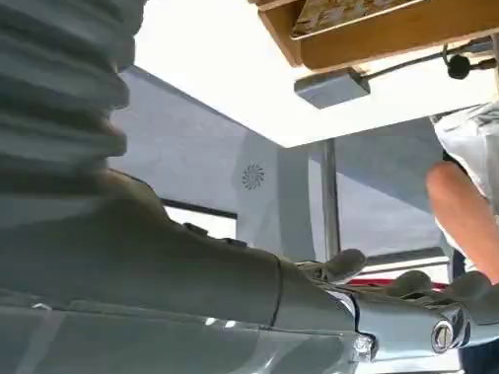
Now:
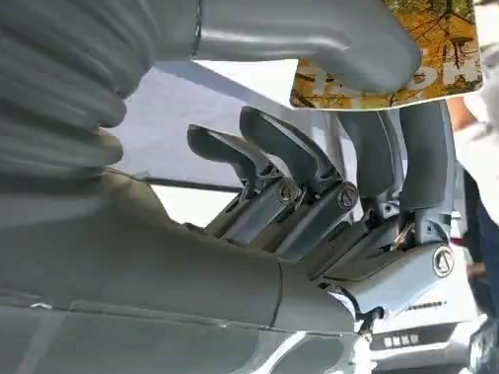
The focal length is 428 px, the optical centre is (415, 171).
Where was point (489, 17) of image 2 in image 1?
[484, 79]
